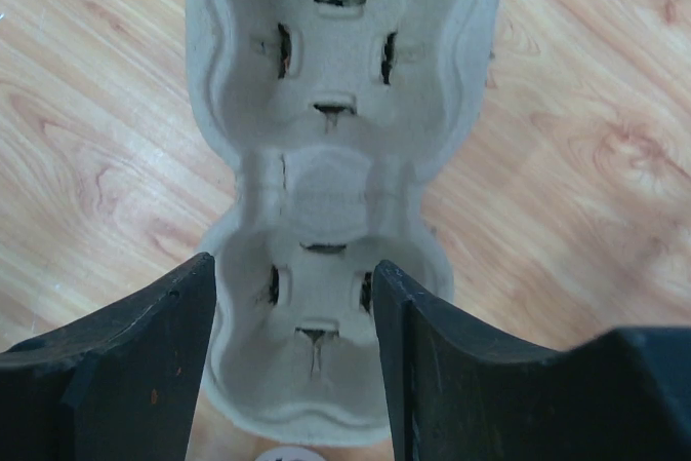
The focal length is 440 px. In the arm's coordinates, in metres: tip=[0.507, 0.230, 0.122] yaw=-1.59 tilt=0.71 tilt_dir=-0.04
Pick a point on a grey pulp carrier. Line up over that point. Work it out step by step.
Grey pulp carrier: pixel (331, 175)
Going straight down, the gripper lands at: (296, 238)
Error right in the image ≈ 0.014 m
Error up in the image ≈ 0.029 m
Image right, in the arm's axes = (cos(yaw), sin(yaw)) = (cos(-1.59), sin(-1.59)) = (-0.019, -1.000)
Image up, in the arm's axes = (-sin(yaw), cos(yaw)) = (1.000, -0.019)
Move = error right × image right + error up × image up = 0.014 × (-0.019, -1.000) + 0.029 × (1.000, -0.019) = (0.029, -0.015) m
Goal = tip + move = (0.507, 0.230) + (0.029, -0.015) = (0.536, 0.215) m
Distance to move = √(0.029² + (-0.015)²) = 0.033 m
Lined up before moving (within 0.02 m)? 0.033 ≥ 0.02, so no
